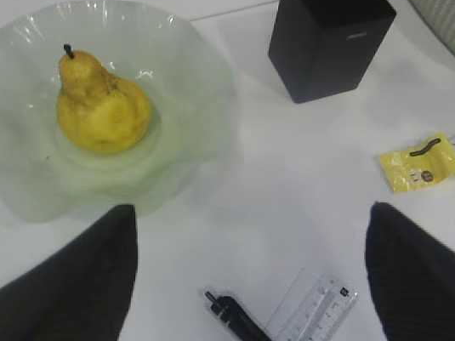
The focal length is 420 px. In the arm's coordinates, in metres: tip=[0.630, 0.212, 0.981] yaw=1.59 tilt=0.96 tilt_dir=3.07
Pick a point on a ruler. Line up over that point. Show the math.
Ruler: pixel (318, 317)
Going straight down, the gripper lands at: (209, 333)
Offset right in the picture ~ 0.075 m
Offset up in the picture ~ 0.011 m
Picture right, in the arm's axes = (cos(yaw), sin(yaw)) = (cos(1.59), sin(1.59)) = (-0.019, 1.000)
Picture up, in the arm's axes = (-sin(yaw), cos(yaw)) = (-1.000, -0.019)
Move = offset right * picture right + offset up * picture up = 0.075 * (-0.019, 1.000) + 0.011 * (-1.000, -0.019) = (-0.012, 0.075) m
Goal = tip + move = (0.630, 0.212) + (-0.012, 0.075) = (0.618, 0.287) m
Length of the move = sqrt((-0.012)**2 + 0.075**2) = 0.076 m
Lined up before moving (within 0.02 m)? 0.076 >= 0.02, so no
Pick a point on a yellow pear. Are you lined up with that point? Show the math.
Yellow pear: pixel (103, 109)
Going straight down, the gripper lands at: (209, 333)
Offset right in the picture ~ -0.091 m
Offset up in the picture ~ 0.143 m
Picture right, in the arm's axes = (cos(yaw), sin(yaw)) = (cos(1.59), sin(1.59)) = (-0.019, 1.000)
Picture up, in the arm's axes = (-sin(yaw), cos(yaw)) = (-1.000, -0.019)
Move = offset right * picture right + offset up * picture up = -0.091 * (-0.019, 1.000) + 0.143 * (-1.000, -0.019) = (-0.141, -0.094) m
Goal = tip + move = (0.630, 0.212) + (-0.141, -0.094) = (0.489, 0.118) m
Length of the move = sqrt((-0.141)**2 + (-0.094)**2) = 0.169 m
Lined up (within 0.02 m)? 0.169 >= 0.02, so no
